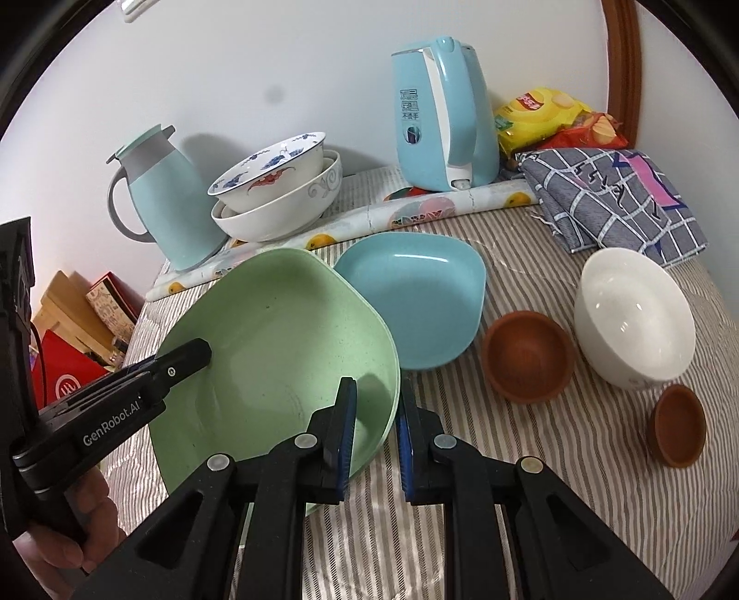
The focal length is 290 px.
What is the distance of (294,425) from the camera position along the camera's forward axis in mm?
137

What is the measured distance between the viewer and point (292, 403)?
0.470 feet

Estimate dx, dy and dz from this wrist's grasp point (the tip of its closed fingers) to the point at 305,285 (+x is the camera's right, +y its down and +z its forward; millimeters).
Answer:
(-41, -53, 31)

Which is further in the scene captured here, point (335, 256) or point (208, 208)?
point (208, 208)

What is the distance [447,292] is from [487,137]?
21.8cm

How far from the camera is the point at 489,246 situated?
0.927ft

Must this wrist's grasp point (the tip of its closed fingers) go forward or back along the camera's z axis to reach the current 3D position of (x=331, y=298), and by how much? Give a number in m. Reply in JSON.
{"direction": "forward", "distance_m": 0.020}

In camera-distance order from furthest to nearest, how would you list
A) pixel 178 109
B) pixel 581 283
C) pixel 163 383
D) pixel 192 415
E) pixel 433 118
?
pixel 178 109 → pixel 433 118 → pixel 581 283 → pixel 192 415 → pixel 163 383

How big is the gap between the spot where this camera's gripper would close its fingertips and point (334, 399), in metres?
0.02

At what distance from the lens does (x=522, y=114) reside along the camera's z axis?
1.007ft

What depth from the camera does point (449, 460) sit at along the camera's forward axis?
0.225 ft

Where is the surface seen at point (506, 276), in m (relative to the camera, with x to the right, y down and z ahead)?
(0.129, -0.037, 0.256)

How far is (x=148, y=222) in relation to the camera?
315 millimetres

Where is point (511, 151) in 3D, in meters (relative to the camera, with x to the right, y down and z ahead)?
(0.198, -0.238, 0.330)

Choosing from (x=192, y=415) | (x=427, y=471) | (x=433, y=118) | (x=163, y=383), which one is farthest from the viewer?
(x=433, y=118)

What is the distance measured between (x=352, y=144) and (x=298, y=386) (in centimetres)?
42.1

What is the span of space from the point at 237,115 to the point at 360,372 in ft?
1.52

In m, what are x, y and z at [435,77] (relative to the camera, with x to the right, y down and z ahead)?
(0.065, -0.257, 0.223)

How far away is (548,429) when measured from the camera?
0.557ft

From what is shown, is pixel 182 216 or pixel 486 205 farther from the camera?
pixel 182 216

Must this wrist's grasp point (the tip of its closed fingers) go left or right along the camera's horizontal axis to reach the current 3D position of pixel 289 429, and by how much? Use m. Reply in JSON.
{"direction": "left", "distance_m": 0.047}

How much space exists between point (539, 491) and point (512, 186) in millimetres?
336

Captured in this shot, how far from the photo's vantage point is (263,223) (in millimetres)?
301

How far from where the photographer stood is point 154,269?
21.48 inches

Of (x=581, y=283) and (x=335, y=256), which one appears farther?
(x=335, y=256)

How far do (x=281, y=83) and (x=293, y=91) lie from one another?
2.6 centimetres

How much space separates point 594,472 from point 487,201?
0.980ft
